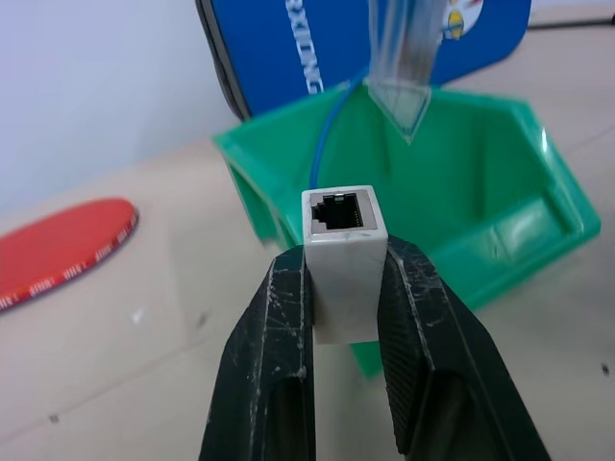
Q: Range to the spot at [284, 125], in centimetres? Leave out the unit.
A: 23.9
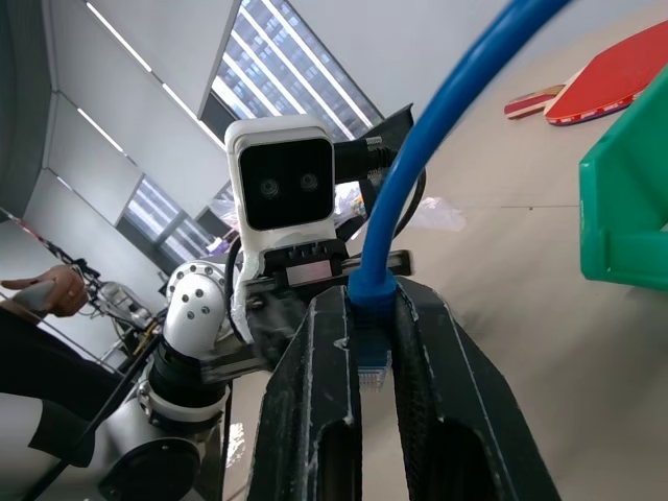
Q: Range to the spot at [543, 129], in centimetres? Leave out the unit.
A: 48.9
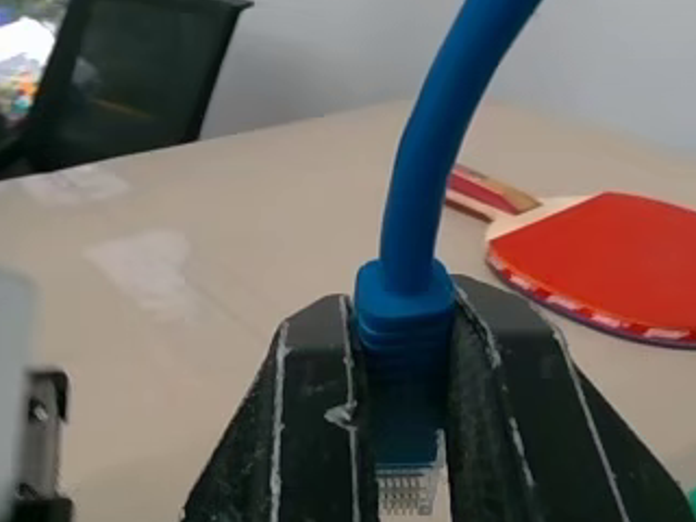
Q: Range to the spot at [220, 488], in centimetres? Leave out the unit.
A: 7.0
